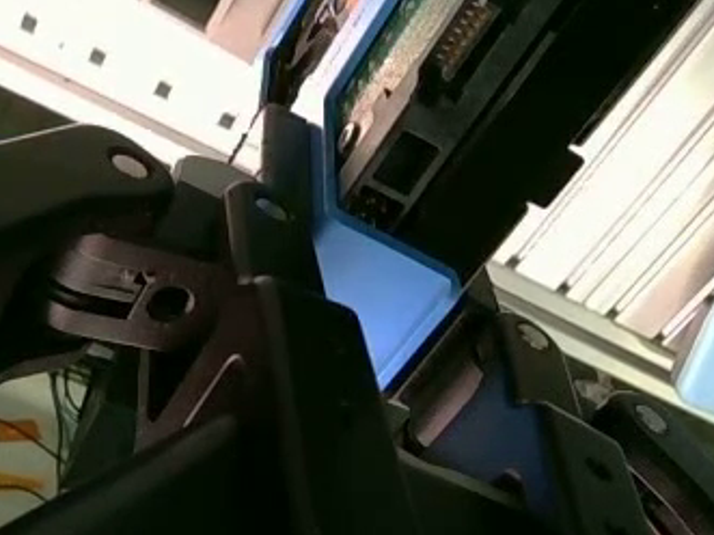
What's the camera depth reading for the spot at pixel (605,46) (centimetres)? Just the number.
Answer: 12.2
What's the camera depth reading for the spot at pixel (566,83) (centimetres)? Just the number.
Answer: 12.3
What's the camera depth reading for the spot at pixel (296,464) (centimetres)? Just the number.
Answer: 7.5
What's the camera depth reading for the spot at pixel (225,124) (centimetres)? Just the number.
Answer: 48.5
